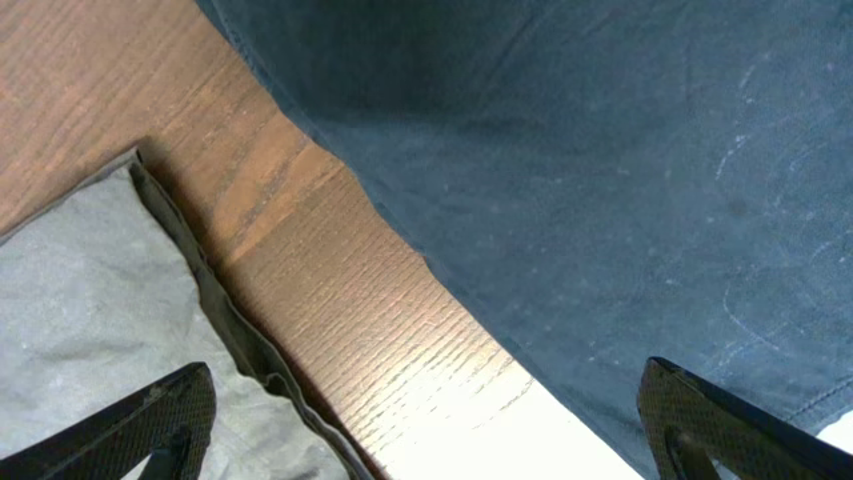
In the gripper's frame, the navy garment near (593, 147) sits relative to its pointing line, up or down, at 22 millimetres up.
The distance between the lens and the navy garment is 222 millimetres.
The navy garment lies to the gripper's right.
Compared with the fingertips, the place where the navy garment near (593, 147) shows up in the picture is higher.
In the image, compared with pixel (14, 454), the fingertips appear higher.
